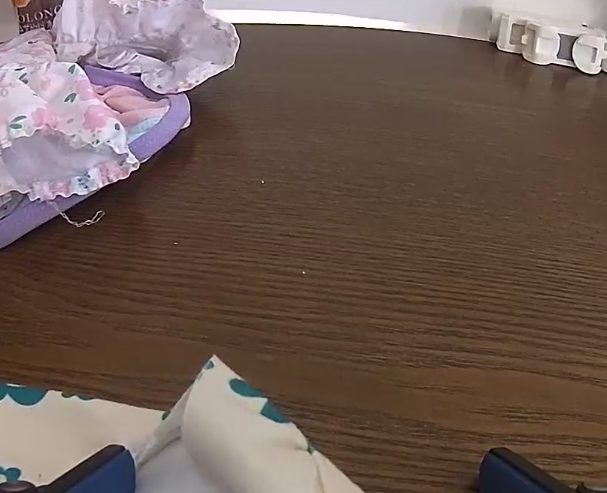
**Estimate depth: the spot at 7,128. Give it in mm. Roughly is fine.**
217

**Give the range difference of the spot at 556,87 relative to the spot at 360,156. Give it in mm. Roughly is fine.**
79

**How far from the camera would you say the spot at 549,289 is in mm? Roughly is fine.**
209

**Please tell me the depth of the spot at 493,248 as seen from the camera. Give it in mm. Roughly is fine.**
227

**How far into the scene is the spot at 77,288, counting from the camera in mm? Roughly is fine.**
213

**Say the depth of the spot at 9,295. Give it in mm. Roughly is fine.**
211

